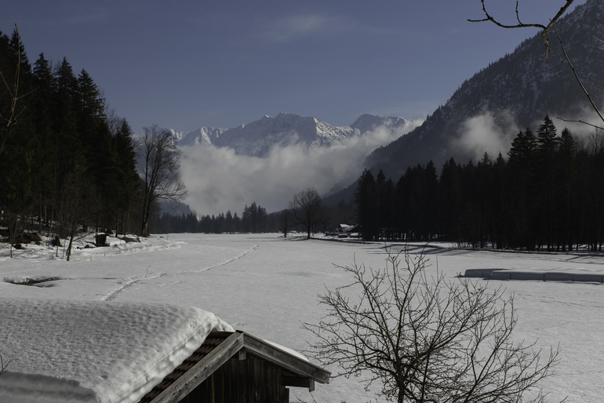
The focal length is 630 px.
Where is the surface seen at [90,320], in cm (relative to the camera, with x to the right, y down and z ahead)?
(-286, 167, 888)

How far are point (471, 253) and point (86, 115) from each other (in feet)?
132

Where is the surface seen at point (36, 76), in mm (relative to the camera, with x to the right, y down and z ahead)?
(-22282, -10233, 58613)

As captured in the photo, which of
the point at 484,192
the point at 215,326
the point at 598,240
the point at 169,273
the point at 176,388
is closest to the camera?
the point at 176,388

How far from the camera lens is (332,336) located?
20111 millimetres

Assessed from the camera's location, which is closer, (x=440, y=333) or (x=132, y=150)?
(x=440, y=333)

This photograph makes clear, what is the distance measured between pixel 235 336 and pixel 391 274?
28.6 metres

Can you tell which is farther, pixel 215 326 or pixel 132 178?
pixel 132 178

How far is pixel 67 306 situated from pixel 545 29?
844 centimetres

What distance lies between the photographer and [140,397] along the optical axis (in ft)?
24.6

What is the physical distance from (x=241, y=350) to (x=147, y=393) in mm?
2335

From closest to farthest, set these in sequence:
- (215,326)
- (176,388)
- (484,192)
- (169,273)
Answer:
1. (176,388)
2. (215,326)
3. (169,273)
4. (484,192)

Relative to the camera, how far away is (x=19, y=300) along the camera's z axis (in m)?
9.92

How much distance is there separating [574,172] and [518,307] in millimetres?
44604

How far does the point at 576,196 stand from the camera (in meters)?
65.3

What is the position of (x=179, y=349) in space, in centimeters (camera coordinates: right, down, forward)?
(-160, 200, 841)

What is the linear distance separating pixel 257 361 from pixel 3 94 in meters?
34.0

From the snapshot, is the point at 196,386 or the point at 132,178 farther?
the point at 132,178

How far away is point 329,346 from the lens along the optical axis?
1253 cm

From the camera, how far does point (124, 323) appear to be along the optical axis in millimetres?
8696

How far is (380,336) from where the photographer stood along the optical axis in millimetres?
8756

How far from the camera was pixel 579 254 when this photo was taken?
57605 millimetres

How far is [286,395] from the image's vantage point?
1076 centimetres
